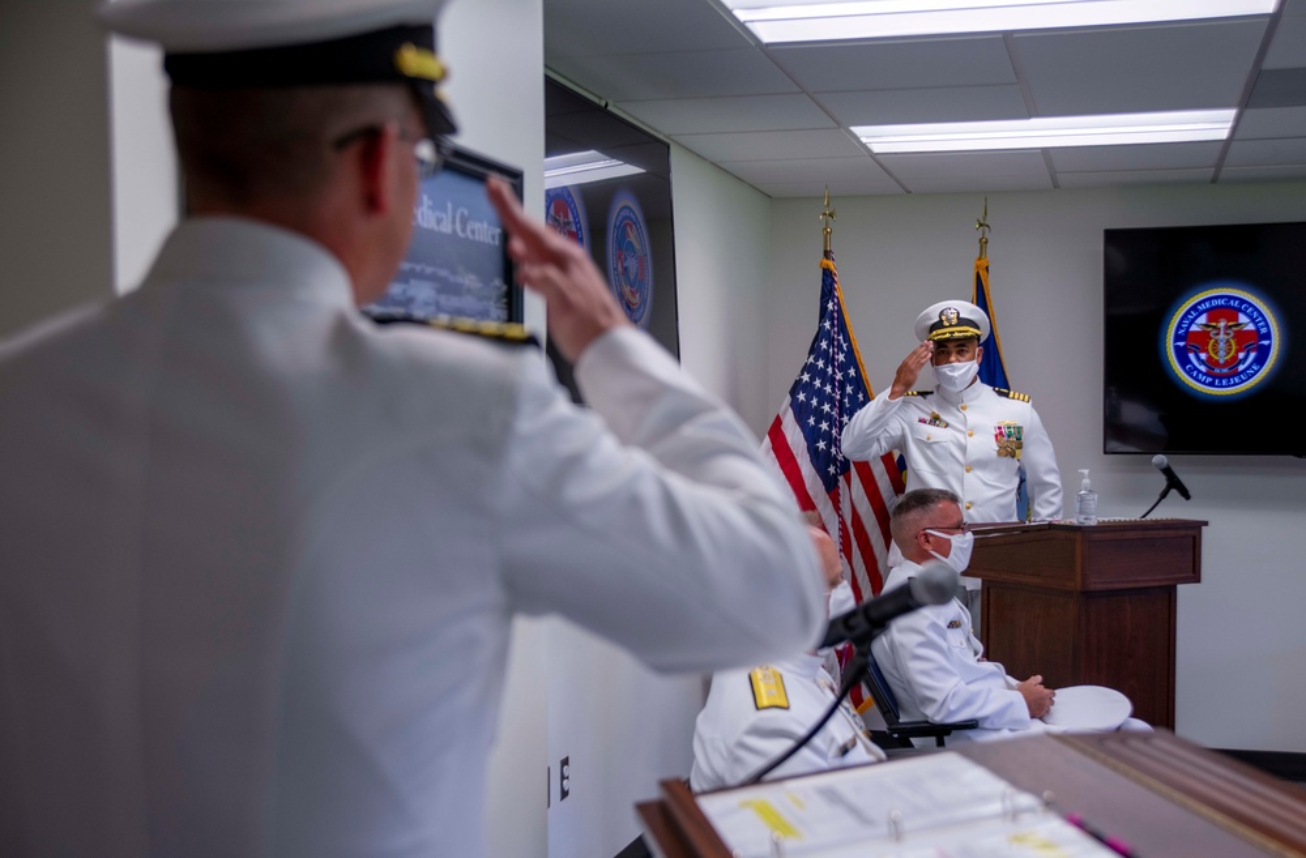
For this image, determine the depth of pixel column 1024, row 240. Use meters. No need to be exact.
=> Along the camera's viewing axis, pixel column 1024, row 240 is 6.3 metres out.
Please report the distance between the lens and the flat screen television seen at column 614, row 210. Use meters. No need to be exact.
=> The flat screen television seen at column 614, row 210 lies at roughly 4.7 metres from the camera.
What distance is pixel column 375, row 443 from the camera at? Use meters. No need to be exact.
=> Pixel column 375, row 443 is at a depth of 2.3 metres.
